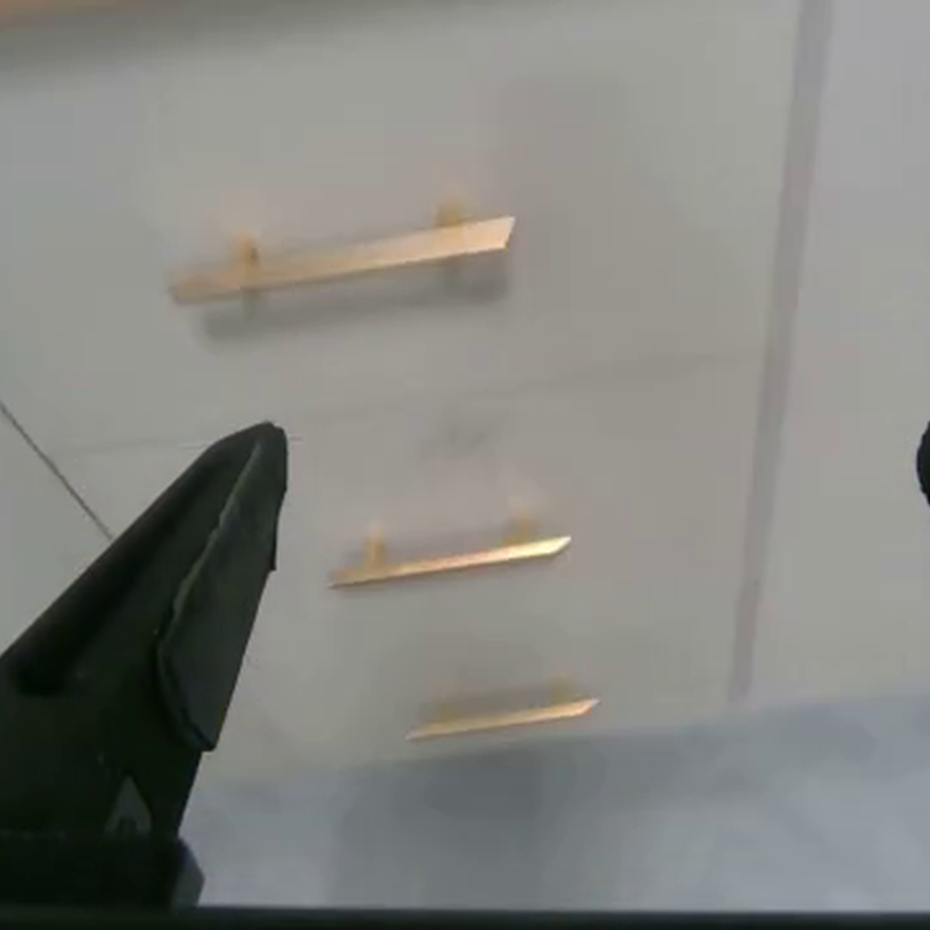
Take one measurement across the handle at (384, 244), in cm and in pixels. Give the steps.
True size ≈ 15.4 cm
Edge pixels: (174, 281), (513, 223)
Size in pixels = √((513 − 174)² + (281 − 223)²) = 344 px
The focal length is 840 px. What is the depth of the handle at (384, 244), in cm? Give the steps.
Depth = focal length × true size / size in pixels = 840 × 15.4 / 344 = 37.6 cm
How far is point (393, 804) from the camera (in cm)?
87.9
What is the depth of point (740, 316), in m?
0.429
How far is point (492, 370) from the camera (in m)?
0.440
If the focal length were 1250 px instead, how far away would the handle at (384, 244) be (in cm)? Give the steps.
Depth = focal length × true size / size in pixels = 1250 × 15.4 / 344 = 56.0 cm
